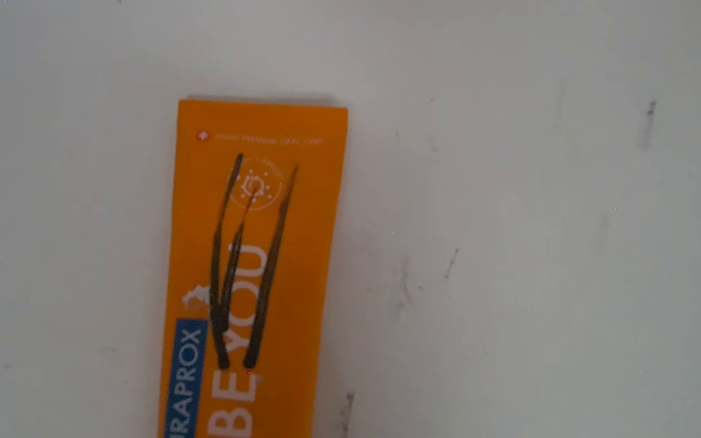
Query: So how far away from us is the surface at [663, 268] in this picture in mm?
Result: 142 mm
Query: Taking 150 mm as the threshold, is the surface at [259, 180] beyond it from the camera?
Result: nope
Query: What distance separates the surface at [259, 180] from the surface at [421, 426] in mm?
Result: 72 mm
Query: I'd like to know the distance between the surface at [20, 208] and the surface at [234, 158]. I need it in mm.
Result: 60 mm
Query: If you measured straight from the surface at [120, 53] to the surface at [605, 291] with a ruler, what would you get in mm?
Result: 146 mm
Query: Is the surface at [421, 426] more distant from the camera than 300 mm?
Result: nope
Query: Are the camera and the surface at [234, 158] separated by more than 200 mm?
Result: nope
